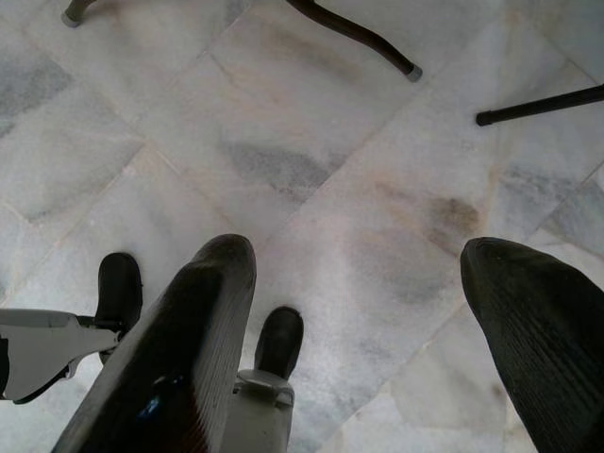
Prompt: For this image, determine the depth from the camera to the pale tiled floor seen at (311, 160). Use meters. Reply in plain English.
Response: 0.668 m from the camera.

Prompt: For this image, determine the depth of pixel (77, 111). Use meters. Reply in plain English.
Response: 0.683 m from the camera.

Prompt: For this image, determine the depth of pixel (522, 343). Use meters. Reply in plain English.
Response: 0.072 m from the camera.

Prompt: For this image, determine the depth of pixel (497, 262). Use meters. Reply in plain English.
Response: 0.082 m from the camera.

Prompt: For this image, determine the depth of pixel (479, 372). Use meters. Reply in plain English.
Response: 0.642 m from the camera.

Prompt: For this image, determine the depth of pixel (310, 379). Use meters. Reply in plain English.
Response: 0.647 m from the camera.

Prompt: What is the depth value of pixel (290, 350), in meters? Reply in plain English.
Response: That's 0.612 m.

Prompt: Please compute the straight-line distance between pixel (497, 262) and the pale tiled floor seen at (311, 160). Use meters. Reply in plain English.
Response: Roughly 0.598 m.

